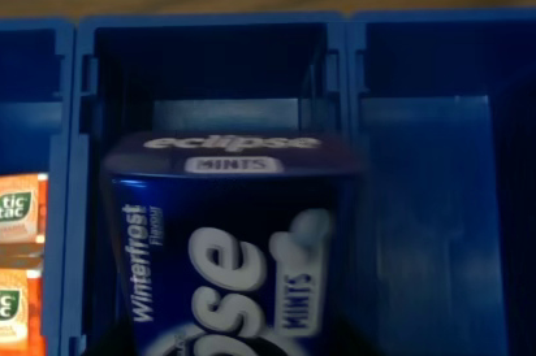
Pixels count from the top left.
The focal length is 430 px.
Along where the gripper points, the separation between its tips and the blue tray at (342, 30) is 3 in.
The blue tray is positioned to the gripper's right.
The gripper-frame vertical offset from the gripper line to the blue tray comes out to 2 in up.
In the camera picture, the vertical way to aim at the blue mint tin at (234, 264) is up.
